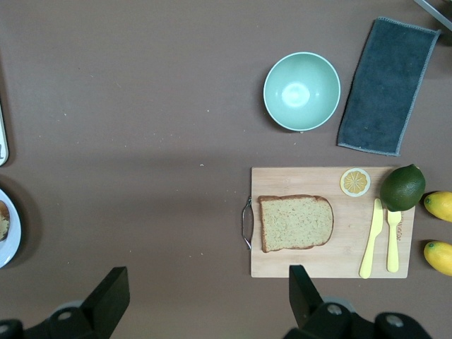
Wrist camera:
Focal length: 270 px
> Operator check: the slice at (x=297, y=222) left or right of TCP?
Right
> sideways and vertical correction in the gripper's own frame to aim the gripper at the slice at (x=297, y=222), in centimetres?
Right 15.3 centimetres, then down 8.5 centimetres
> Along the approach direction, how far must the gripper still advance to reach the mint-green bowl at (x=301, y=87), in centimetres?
37.0 centimetres
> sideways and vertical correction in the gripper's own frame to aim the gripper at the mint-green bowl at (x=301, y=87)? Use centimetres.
Right 15.4 centimetres, then up 17.3 centimetres
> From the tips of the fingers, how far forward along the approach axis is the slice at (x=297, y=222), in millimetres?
366 millimetres
